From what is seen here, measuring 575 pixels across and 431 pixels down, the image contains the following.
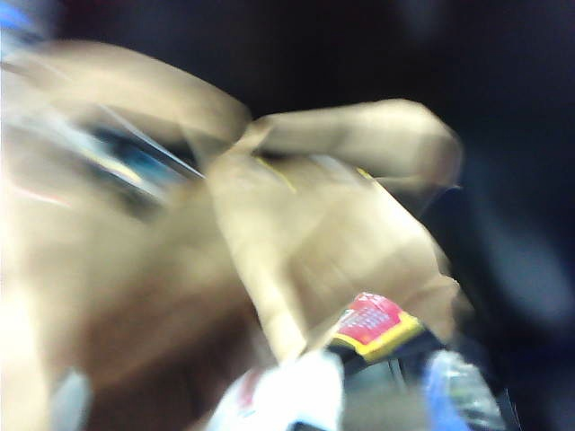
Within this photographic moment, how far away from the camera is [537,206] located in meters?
0.343

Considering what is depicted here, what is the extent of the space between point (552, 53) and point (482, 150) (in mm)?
85

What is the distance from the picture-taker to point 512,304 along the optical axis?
43.8 cm

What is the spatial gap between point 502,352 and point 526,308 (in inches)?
4.18

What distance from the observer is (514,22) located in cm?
26.7

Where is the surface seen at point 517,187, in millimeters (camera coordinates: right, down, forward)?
(186, -22, 339)

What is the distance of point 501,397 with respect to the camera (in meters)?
0.492

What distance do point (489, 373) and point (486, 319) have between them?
0.332 feet

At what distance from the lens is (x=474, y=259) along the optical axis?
403mm

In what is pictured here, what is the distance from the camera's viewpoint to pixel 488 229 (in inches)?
14.74

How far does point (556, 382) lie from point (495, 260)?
0.183 metres

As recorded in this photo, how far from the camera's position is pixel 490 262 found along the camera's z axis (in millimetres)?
399

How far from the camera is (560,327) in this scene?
0.448 metres

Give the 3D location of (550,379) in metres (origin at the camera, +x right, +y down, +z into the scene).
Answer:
(0.287, 0.184, 0.456)

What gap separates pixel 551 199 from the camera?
33.6 cm

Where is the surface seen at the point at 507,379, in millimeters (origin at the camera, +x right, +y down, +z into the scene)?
(255, 197, 489)

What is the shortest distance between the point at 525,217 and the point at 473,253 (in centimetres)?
6.4
